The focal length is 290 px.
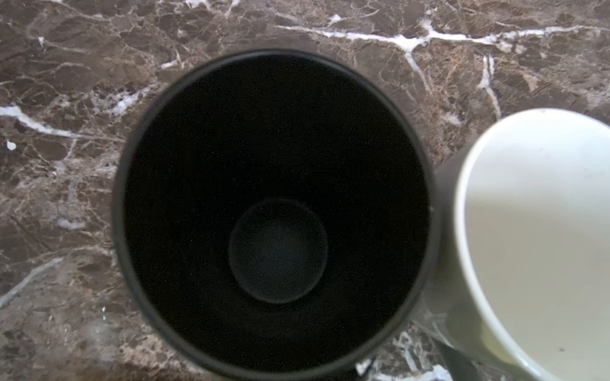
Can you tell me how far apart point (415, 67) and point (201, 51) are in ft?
0.521

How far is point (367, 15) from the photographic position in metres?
0.234

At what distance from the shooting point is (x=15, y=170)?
0.571 feet

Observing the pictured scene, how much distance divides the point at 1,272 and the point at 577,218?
11.00 inches

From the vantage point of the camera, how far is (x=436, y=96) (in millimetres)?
219

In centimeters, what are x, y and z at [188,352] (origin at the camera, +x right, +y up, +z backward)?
(-2.6, -3.4, -6.4)

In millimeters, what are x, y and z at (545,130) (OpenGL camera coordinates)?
(83, 19, -100)

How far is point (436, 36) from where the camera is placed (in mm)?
236

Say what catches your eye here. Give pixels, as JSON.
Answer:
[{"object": "black mug", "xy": [277, 212]}, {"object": "grey mug", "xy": [579, 258]}]

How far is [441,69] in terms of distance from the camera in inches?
8.93

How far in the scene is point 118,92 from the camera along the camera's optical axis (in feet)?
0.639

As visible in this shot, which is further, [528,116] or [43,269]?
[43,269]

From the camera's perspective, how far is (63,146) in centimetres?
18.1

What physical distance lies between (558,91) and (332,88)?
241 millimetres

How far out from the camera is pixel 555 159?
10.7 cm

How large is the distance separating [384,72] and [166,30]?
161 mm

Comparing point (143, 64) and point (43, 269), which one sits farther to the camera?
point (143, 64)
